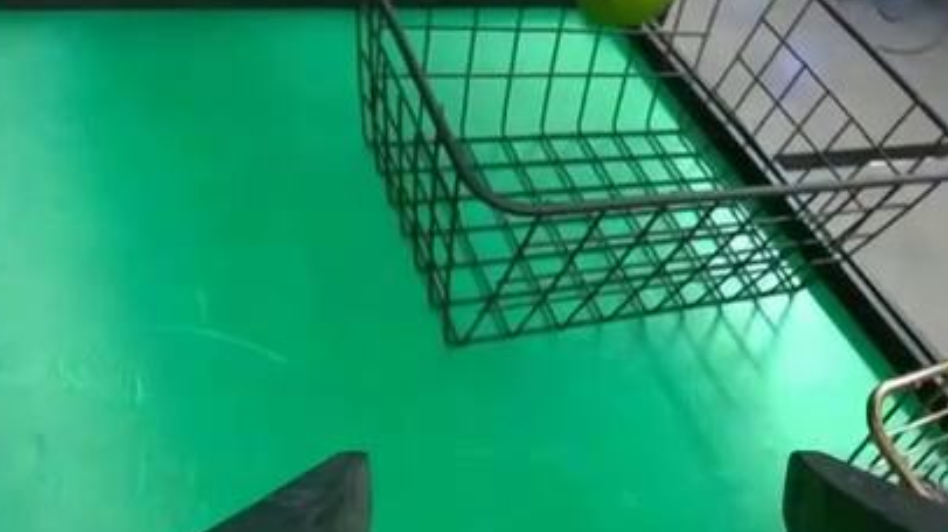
**Do you know how far the fingertips are from the green fruit at (619, 5) in cm? Digits only.**
24.7

